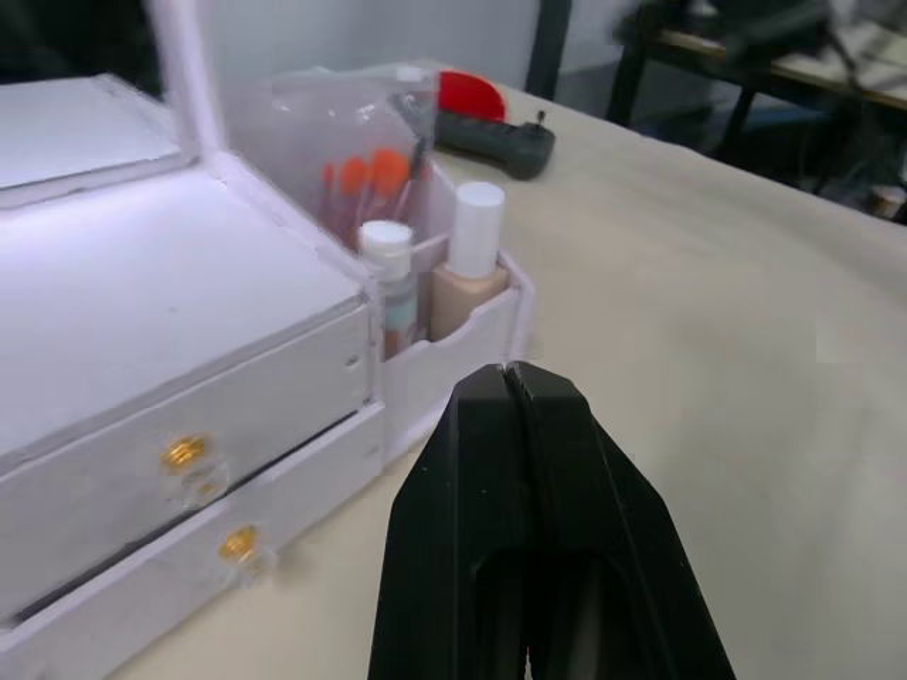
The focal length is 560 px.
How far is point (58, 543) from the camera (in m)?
0.157
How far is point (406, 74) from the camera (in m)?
0.299
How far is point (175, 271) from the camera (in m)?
0.197
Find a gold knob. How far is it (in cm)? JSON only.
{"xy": [184, 452], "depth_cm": 17.5}
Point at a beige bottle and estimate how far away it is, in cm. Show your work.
Location: (471, 276)
Opposite edges: (468, 317), (473, 183)
Span in the image = sqrt((473 - 468)^2 + (317 - 183)^2) = 134 px
True span ≈ 7.0 cm
Depth = focal length * true span / span in the image = 560 * 7.0 / 134 = 29.3 cm
